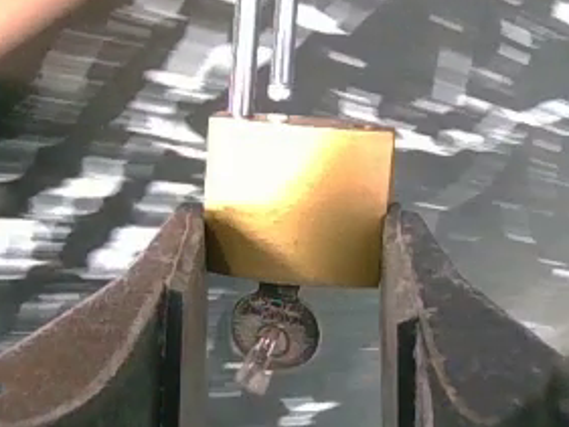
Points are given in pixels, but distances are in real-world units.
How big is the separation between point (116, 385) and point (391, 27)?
243mm

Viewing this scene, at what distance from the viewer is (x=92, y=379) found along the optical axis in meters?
0.08

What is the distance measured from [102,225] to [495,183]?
176 mm

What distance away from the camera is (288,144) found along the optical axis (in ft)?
0.46

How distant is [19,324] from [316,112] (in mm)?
179

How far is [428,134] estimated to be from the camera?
0.966 feet

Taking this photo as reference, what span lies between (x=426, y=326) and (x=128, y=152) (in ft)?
0.96

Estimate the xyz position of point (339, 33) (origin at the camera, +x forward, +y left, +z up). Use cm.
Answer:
(31.4, -2.0, 6.6)

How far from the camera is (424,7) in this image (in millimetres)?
295

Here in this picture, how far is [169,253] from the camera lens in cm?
12.1

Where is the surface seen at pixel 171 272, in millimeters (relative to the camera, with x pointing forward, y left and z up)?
(113, 14, -7)

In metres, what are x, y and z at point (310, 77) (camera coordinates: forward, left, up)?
(0.321, -0.010, 0.050)

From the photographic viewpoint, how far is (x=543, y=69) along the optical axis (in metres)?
0.27

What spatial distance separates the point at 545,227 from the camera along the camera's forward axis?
27.1 centimetres

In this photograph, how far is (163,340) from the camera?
0.322 ft

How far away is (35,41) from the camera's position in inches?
15.97
